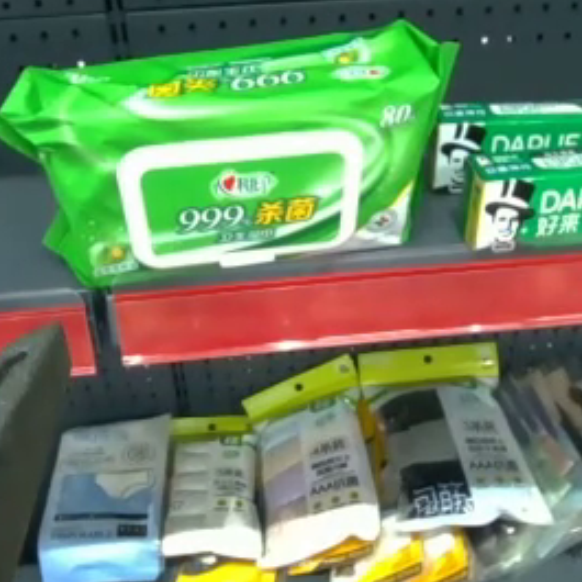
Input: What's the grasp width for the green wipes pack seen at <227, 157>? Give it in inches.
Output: Somewhere near 4.0 in.
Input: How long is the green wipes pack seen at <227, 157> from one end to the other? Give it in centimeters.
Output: 17.5 cm or so.
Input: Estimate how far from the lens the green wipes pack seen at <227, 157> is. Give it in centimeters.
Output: Somewhere near 32.1 cm.
